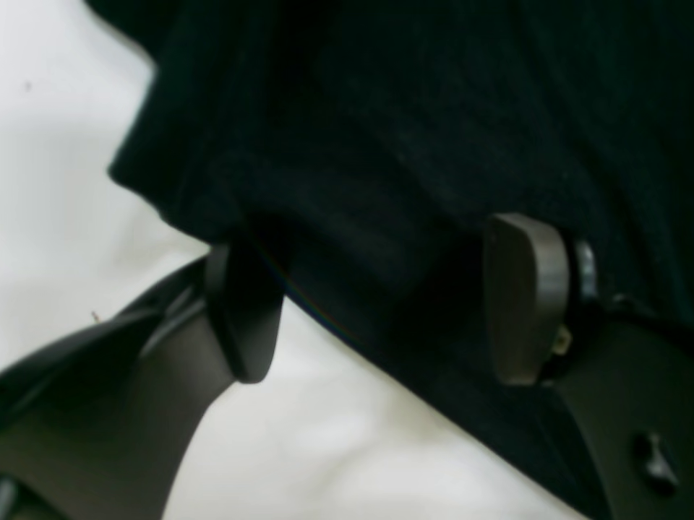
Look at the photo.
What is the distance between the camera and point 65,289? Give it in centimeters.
~12.7 centimeters
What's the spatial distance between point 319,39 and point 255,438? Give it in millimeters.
~127 millimeters
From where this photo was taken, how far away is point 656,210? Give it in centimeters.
~12.6 centimeters
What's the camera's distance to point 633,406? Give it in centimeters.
~6.1 centimeters
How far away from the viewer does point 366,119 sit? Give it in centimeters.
~11.6 centimeters
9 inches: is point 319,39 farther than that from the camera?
no
